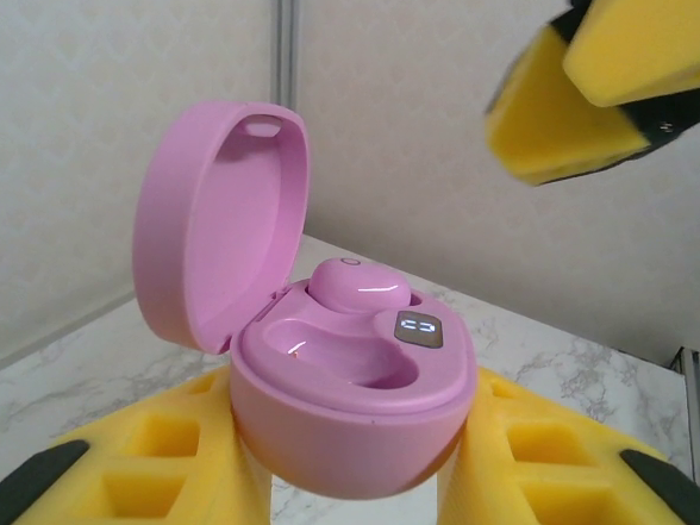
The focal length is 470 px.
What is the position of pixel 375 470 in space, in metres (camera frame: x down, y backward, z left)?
(0.028, -0.062, -0.003)

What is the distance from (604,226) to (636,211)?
0.151 ft

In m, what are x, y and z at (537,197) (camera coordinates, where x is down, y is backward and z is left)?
(-0.099, -0.707, -0.285)

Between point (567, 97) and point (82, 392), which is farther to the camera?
point (82, 392)

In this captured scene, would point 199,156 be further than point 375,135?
No

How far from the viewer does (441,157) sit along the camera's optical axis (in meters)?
0.759

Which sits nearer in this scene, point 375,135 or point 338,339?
point 338,339

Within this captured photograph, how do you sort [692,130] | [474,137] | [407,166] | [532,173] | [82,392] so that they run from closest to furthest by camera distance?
1. [532,173]
2. [82,392]
3. [692,130]
4. [474,137]
5. [407,166]

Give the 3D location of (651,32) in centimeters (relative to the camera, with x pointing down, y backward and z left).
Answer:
(-4.8, -9.6, -6.3)

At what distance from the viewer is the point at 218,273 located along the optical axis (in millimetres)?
79

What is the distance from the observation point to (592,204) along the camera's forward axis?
26.42 inches

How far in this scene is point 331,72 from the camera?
0.795m

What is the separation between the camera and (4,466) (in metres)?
0.434

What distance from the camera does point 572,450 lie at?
6.5cm

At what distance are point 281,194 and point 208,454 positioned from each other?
55 millimetres

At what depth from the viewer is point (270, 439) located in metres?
0.064

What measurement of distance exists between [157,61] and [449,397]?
670 mm

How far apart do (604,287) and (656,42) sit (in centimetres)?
70.0

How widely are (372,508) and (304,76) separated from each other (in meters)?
0.691

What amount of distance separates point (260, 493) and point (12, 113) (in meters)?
0.558

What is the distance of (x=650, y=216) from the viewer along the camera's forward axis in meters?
0.639

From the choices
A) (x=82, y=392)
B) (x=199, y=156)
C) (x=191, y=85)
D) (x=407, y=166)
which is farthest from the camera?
(x=407, y=166)

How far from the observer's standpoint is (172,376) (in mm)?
547
